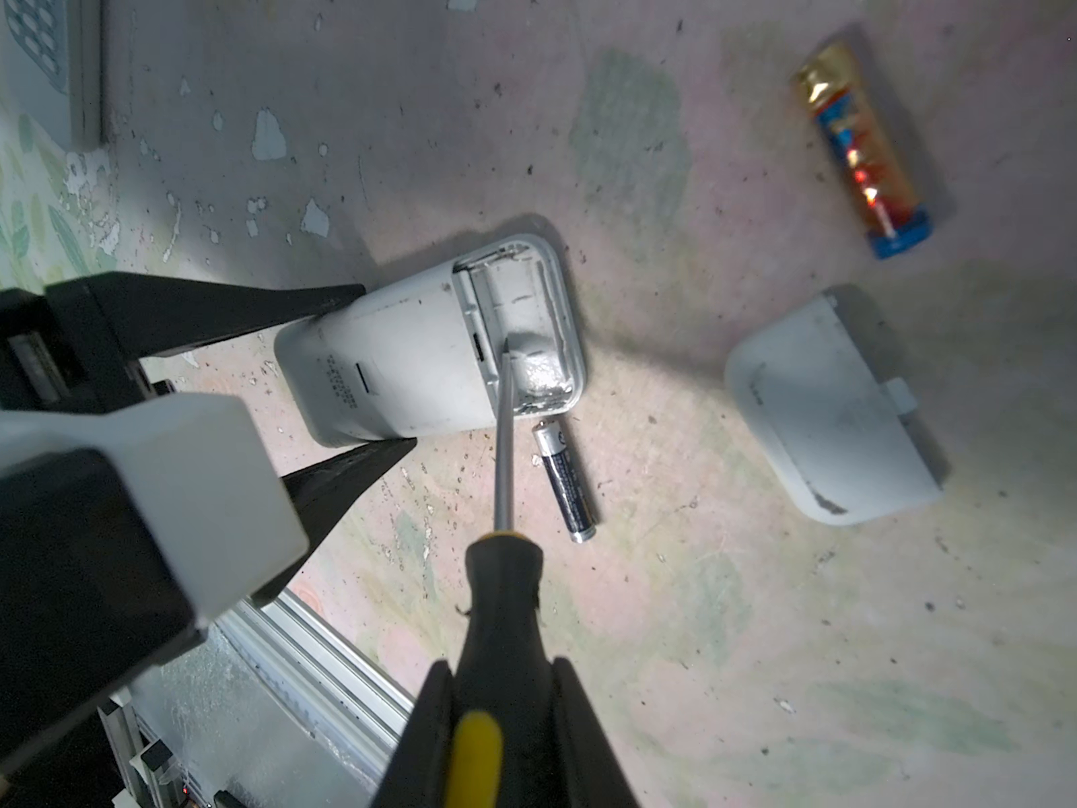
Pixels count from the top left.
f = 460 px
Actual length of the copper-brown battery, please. around 4.4 cm
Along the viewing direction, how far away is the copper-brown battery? around 9.9 cm
